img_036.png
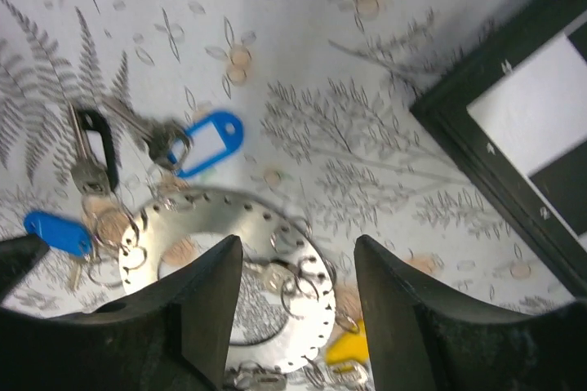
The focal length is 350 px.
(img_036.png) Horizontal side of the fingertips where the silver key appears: left
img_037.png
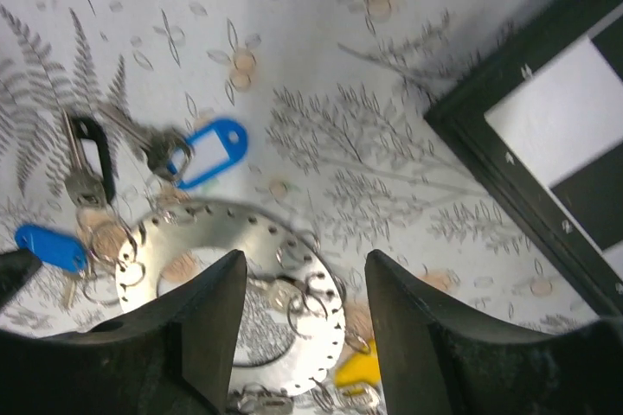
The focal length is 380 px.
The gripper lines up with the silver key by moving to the left.
